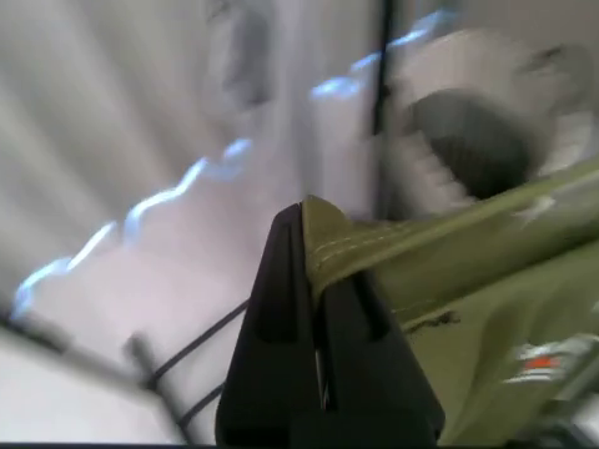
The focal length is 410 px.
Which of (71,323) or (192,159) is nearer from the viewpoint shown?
(71,323)

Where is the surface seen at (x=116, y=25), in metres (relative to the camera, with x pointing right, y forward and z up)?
(-0.436, 0.933, 0.477)

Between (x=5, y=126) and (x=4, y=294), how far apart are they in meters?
0.541

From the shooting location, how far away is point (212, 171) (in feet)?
4.684

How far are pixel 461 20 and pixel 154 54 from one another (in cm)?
122.8

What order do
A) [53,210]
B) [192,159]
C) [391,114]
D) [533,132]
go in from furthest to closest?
[192,159], [53,210], [533,132], [391,114]

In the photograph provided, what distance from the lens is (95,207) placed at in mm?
1226

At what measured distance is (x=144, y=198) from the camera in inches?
52.70

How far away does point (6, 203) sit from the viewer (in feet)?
3.379

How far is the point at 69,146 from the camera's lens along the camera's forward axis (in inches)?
40.96

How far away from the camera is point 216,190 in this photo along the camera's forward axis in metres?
1.387

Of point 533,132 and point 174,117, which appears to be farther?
point 174,117

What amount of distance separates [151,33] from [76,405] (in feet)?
3.264

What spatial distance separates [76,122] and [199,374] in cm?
74.0

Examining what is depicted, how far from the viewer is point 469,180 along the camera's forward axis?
1.231 metres

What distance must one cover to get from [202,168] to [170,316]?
543mm

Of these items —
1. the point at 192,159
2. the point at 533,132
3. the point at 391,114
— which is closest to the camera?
the point at 391,114

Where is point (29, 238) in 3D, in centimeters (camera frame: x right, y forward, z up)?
(-80.6, 114.4, -4.3)

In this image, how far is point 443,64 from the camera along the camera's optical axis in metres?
1.059

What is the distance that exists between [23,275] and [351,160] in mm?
1134

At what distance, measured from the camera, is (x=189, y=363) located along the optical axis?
106.8 centimetres

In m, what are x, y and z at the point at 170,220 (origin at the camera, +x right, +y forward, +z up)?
(-0.433, 1.334, 0.014)

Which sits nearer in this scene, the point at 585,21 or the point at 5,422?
the point at 5,422
